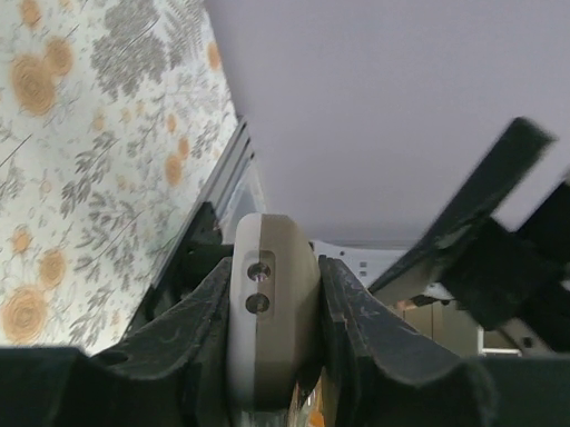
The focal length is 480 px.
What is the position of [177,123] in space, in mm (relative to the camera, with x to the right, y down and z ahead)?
(-131, -109, 584)

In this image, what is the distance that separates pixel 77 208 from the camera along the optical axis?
40.8 centimetres

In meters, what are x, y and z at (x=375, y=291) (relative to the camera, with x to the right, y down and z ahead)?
(0.041, 0.035, 0.214)

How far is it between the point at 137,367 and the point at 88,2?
17.56 inches

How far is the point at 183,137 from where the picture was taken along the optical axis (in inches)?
23.48

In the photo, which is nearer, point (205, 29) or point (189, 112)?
point (189, 112)

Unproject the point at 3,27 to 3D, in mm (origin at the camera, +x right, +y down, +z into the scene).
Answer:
(-200, -133, 339)

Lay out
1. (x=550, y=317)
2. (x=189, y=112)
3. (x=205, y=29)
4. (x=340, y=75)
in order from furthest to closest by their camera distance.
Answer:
(x=340, y=75) → (x=205, y=29) → (x=189, y=112) → (x=550, y=317)

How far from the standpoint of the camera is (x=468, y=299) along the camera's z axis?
0.255 m

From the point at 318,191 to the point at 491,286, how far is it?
635mm

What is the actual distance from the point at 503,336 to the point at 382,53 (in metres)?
0.532

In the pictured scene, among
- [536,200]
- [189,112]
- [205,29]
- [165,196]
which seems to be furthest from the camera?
[536,200]

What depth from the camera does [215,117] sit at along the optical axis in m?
0.695

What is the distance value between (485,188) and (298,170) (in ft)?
2.083

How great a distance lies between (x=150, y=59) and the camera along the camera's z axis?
20.79 inches

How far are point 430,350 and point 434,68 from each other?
685 mm

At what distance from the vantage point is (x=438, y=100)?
2.364 ft

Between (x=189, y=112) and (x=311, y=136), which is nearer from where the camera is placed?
(x=189, y=112)

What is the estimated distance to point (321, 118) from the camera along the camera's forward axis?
778 millimetres

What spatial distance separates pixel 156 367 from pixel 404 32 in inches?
26.99

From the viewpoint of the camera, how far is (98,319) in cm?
43.0

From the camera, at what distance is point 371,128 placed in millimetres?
773

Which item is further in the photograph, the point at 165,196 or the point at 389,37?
the point at 389,37
